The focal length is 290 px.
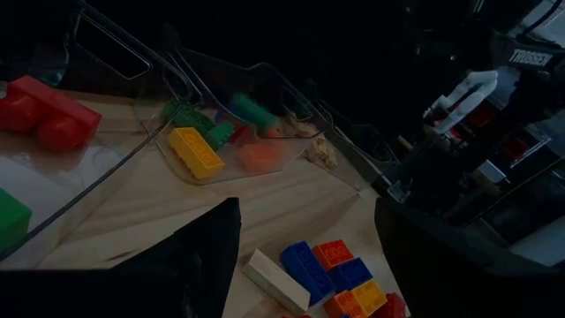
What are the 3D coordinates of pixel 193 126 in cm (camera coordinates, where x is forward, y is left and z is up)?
(32.8, 10.4, 4.1)

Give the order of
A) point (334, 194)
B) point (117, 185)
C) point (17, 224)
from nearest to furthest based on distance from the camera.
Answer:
point (17, 224) → point (117, 185) → point (334, 194)

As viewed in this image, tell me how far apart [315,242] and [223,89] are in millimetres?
285

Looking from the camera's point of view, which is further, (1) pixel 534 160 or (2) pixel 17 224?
(1) pixel 534 160

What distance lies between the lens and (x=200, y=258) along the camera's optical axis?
67 millimetres

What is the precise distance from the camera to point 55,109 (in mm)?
255

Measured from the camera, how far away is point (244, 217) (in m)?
0.36

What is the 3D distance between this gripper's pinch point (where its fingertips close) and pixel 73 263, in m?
0.20

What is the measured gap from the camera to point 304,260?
335 millimetres

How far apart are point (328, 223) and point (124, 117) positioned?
0.34 meters

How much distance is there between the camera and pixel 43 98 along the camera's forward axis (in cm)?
25.2

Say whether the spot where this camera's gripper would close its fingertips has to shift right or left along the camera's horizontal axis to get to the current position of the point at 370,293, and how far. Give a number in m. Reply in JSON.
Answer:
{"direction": "right", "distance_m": 0.099}

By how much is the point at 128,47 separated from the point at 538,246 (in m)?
5.30

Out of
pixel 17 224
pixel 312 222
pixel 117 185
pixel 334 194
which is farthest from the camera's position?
pixel 334 194

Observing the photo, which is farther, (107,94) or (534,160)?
(534,160)

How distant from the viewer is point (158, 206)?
0.29 m

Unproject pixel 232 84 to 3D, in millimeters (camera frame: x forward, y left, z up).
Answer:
(484, 88, 132)

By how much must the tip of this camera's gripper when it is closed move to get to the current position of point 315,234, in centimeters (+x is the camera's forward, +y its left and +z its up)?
(32.4, -3.7, -9.1)

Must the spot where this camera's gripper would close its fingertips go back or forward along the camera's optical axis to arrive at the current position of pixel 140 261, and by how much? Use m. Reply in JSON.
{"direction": "back", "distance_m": 0.050}

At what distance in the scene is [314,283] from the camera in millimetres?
320

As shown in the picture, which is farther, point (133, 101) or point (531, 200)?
point (531, 200)

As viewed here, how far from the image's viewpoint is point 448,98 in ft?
9.06

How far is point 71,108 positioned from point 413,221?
306mm

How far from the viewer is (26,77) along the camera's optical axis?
25.3 cm

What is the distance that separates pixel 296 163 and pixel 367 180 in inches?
10.59

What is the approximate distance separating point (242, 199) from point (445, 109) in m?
2.99

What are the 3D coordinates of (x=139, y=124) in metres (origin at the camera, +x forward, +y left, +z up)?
(0.354, 0.180, 0.046)
